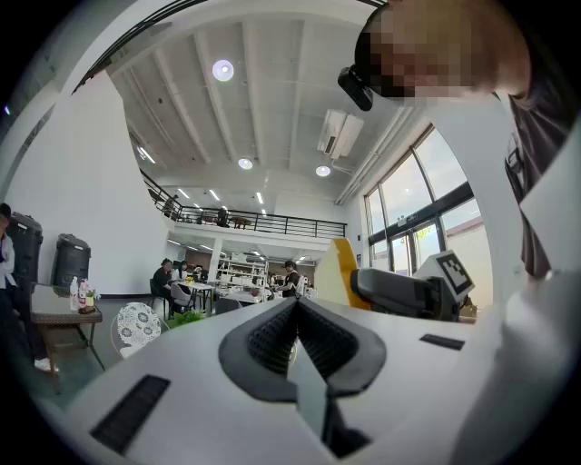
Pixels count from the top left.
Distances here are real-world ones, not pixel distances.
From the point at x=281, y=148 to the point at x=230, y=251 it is 578 centimetres.
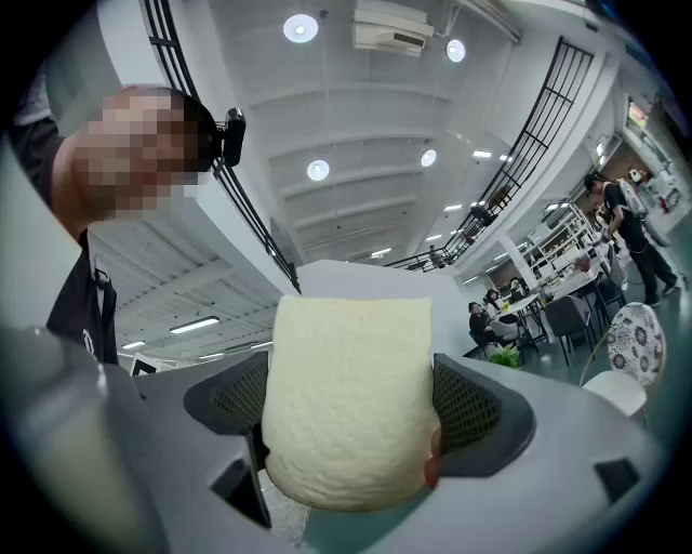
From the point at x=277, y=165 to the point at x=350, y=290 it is 402 centimetres.
